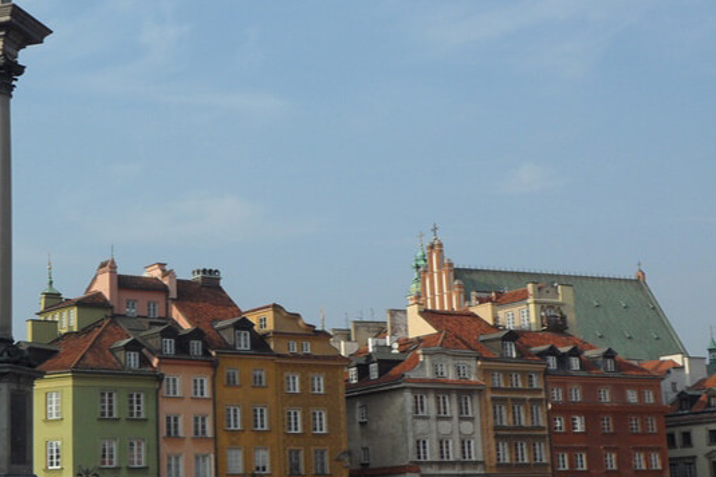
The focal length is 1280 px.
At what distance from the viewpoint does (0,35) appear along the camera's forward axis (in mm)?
32842

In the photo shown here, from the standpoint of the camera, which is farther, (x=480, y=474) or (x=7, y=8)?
(x=480, y=474)

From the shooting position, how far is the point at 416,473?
76.4 m

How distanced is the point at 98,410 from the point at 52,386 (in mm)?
2753

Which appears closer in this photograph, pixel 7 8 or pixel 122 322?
pixel 7 8

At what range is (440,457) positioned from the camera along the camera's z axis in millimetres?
77971

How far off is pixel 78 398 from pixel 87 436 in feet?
6.68

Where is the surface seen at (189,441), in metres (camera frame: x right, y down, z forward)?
(-9.37, 11.33, 70.73)

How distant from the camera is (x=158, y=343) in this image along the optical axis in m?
71.6

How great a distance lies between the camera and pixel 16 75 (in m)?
33.0

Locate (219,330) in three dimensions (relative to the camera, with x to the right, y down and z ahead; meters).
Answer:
(-8.24, 5.46, 75.75)

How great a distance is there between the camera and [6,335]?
3119cm

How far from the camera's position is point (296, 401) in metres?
75.5

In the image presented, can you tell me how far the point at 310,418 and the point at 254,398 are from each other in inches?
156

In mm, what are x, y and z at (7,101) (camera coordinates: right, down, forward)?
(-8975, -3529, 32477)

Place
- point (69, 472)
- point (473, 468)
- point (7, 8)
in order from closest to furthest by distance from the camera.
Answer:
point (7, 8) < point (69, 472) < point (473, 468)

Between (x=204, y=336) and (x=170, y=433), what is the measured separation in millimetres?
6417

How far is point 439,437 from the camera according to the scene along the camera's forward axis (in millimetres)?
78328

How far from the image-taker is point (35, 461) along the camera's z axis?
6663 cm

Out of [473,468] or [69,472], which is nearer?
[69,472]

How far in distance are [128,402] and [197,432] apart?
16.0 ft

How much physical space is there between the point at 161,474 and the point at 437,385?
1901 cm

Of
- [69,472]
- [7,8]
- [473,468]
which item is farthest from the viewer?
[473,468]
